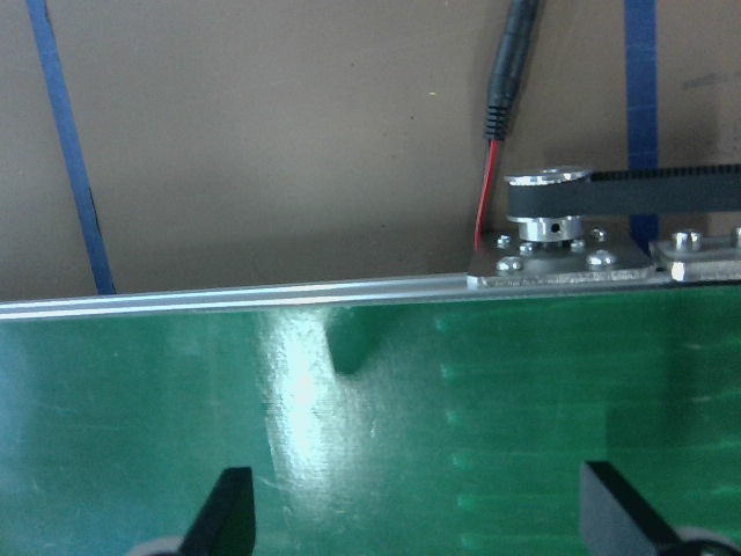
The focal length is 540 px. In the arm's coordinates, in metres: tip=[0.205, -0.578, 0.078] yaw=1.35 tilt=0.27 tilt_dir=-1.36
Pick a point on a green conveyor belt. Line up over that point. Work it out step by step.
Green conveyor belt: at (428, 429)
Going straight down, the gripper lands at: (417, 462)
Offset right in the image ≈ 0.003 m
Offset up in the image ≈ 0.012 m
Image right, in the arm's axes = (cos(yaw), sin(yaw)) = (cos(1.35), sin(1.35)) = (0.219, 0.976)
Image up, in the arm's axes = (-sin(yaw), cos(yaw)) = (-0.976, 0.219)
Move = offset right × image right + offset up × image up = 0.003 × (0.219, 0.976) + 0.012 × (-0.976, 0.219) = (-0.011, 0.006) m
Target = tip + move = (0.205, -0.578) + (-0.011, 0.006) = (0.194, -0.572) m
Length of the move = √((-0.011)² + 0.006²) = 0.013 m
Lined up to begin with (within 0.02 m)? 0.013 < 0.02, so yes
